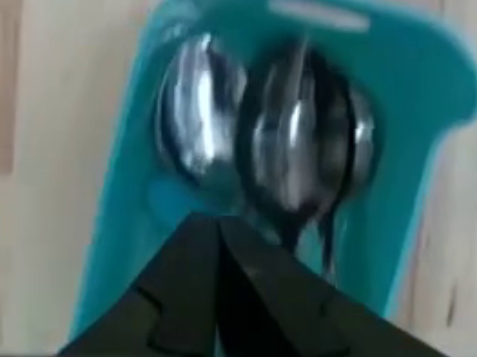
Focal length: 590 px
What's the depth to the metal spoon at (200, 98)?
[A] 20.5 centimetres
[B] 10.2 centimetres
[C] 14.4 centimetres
A
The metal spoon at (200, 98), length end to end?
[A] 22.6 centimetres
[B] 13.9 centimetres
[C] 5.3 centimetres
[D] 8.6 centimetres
C
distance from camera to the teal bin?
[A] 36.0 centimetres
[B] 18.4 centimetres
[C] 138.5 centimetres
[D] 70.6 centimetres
B
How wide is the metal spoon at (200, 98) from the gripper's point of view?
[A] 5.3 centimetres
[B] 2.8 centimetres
B
